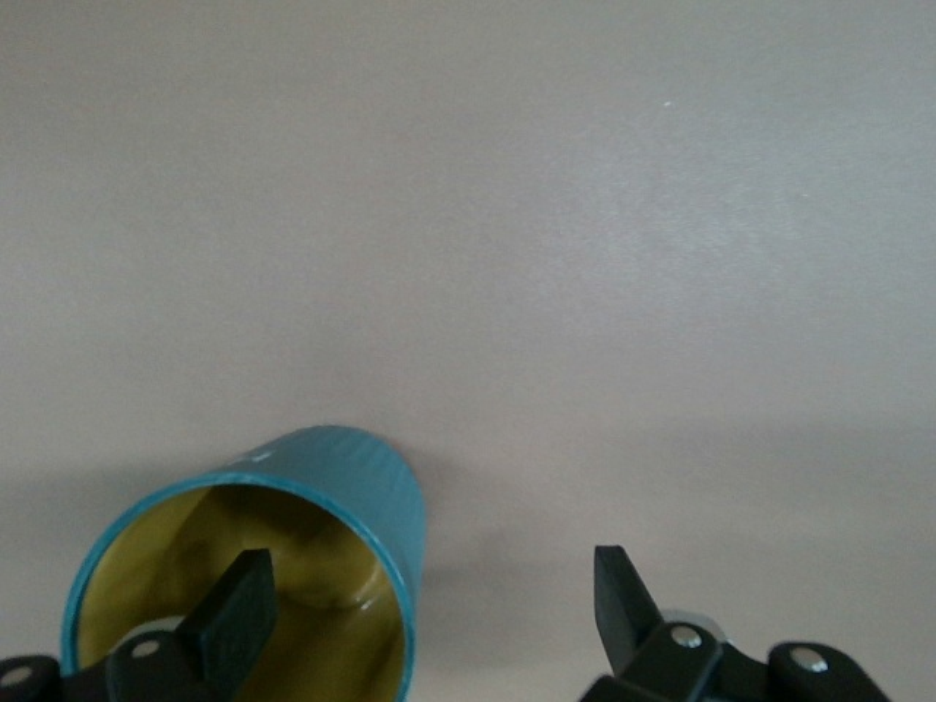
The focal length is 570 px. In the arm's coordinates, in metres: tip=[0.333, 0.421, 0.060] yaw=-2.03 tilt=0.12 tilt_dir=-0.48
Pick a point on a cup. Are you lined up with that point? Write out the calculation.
Cup: pixel (340, 505)
Going straight down, the gripper lands at: (443, 502)
Error right in the picture ~ -0.023 m
Error up in the picture ~ 0.020 m
Picture right, in the arm's axes = (cos(yaw), sin(yaw)) = (cos(-2.03), sin(-2.03)) = (-0.443, -0.896)
Picture up, in the arm's axes = (-sin(yaw), cos(yaw)) = (0.896, -0.443)
Move = error right * picture right + error up * picture up = -0.023 * (-0.443, -0.896) + 0.020 * (0.896, -0.443) = (0.028, 0.012) m
Target = tip + move = (0.333, 0.421) + (0.028, 0.012) = (0.361, 0.433) m
Distance to move = sqrt(0.028**2 + 0.012**2) = 0.030 m
Lined up (within 0.02 m)? 0.030 >= 0.02, so no
